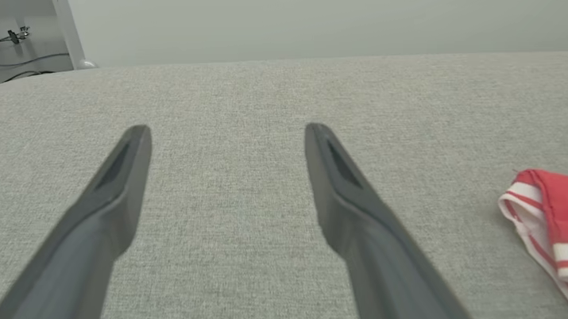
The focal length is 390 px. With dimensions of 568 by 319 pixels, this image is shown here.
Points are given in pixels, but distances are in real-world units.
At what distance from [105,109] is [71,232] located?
28.9 centimetres

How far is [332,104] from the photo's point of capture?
325 millimetres

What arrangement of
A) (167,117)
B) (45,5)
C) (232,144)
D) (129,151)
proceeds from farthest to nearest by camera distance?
(45,5) → (167,117) → (232,144) → (129,151)

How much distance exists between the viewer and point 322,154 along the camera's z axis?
0.320 ft

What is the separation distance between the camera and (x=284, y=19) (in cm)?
59.9

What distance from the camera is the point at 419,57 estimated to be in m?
0.413

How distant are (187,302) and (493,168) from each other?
20.4cm

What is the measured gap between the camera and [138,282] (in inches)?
7.95

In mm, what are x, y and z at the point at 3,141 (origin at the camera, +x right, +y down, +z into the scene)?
(-235, -13, 289)

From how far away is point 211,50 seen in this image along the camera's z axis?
63.2 cm

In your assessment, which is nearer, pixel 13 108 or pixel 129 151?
pixel 129 151

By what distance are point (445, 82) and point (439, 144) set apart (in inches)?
3.81

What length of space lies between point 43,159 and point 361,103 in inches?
10.02

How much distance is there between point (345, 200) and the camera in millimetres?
85

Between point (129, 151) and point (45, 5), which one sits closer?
point (129, 151)

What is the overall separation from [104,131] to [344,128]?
0.618ft

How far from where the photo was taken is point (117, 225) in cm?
7.4

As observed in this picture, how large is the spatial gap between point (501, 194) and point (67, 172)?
280 millimetres

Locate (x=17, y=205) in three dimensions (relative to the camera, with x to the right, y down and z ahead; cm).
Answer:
(-17.7, 3.3, 23.5)

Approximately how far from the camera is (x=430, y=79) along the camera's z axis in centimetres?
36.3

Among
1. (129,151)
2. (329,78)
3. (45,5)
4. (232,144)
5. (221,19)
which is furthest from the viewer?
(45,5)

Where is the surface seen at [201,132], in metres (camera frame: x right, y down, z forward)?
(-0.063, -0.021, 0.293)

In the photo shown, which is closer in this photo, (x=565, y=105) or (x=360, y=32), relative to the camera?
(x=565, y=105)
